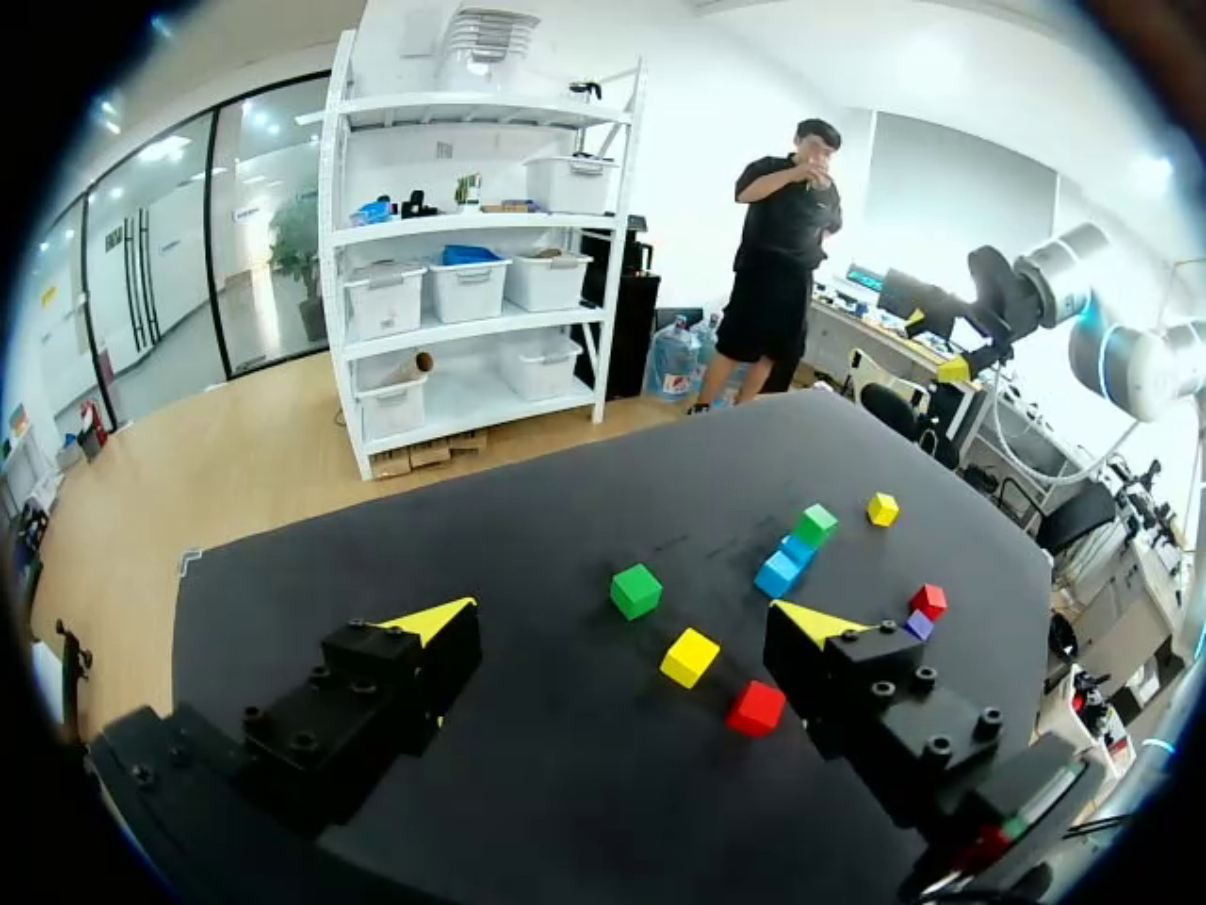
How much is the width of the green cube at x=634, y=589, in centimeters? Just about 3.9 centimeters.
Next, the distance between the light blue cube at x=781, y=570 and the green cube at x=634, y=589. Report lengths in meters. About 0.140 meters.
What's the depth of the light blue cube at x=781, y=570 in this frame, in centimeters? The depth is 33.4 centimeters.
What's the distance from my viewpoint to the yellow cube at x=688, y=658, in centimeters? The camera is 25.7 centimeters from the yellow cube at x=688, y=658.
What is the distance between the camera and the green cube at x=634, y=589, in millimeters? About 304 millimeters.
